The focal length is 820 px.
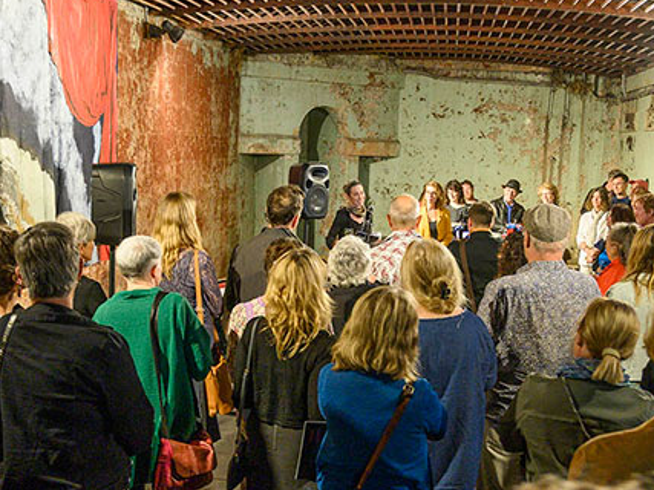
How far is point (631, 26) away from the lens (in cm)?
971

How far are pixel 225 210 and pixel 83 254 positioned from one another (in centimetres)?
916

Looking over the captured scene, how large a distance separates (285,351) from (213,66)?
10.00 metres

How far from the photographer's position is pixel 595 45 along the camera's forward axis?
11224 mm

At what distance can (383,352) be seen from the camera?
8.53 feet

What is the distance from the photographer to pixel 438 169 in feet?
50.7

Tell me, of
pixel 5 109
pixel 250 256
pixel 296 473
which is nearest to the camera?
pixel 296 473

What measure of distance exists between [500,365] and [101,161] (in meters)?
5.92

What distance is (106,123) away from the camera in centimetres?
865

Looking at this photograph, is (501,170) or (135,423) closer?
(135,423)

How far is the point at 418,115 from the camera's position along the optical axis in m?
15.3

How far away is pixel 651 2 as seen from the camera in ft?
27.2

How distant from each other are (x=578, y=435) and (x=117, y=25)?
24.8ft

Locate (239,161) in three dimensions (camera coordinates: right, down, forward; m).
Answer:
(-1.48, -1.41, 14.27)

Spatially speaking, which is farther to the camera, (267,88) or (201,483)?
(267,88)

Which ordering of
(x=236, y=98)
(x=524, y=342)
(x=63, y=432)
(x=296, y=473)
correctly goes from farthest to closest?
(x=236, y=98) → (x=524, y=342) → (x=296, y=473) → (x=63, y=432)

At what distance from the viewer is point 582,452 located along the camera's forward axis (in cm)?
196

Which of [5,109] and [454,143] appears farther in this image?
[454,143]

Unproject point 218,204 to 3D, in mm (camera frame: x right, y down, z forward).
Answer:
(-1694, -624, 13049)

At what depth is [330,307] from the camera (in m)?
3.17

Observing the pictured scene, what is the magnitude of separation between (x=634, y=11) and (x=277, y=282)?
22.6 feet

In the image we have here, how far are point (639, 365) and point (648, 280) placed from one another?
46 centimetres

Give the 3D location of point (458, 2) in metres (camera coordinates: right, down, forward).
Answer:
(1.38, -2.52, 8.69)
